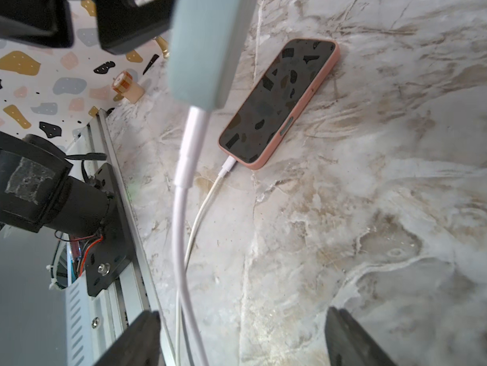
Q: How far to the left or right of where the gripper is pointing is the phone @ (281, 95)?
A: 1.4 inches right.
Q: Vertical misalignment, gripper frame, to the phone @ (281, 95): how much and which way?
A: 1.1 inches up.
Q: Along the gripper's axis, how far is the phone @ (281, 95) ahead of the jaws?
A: 8.6 inches.
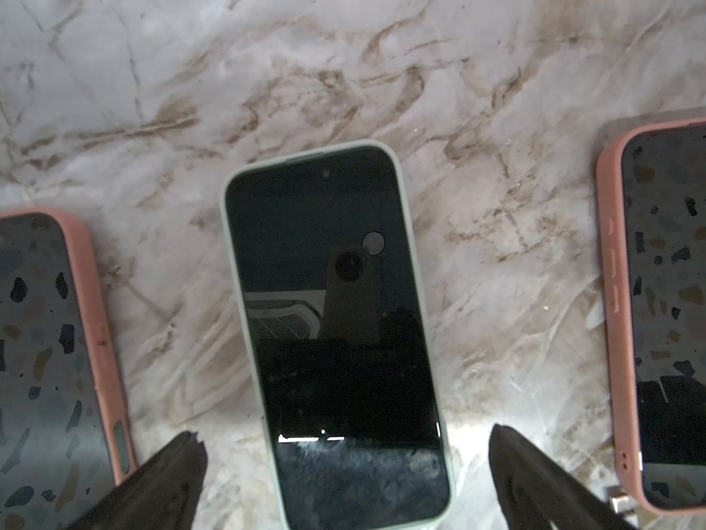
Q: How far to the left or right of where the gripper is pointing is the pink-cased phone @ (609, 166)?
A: 4.2 inches right.
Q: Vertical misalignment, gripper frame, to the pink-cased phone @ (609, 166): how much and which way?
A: 2.8 inches up.
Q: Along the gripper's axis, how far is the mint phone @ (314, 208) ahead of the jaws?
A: 2.1 inches.
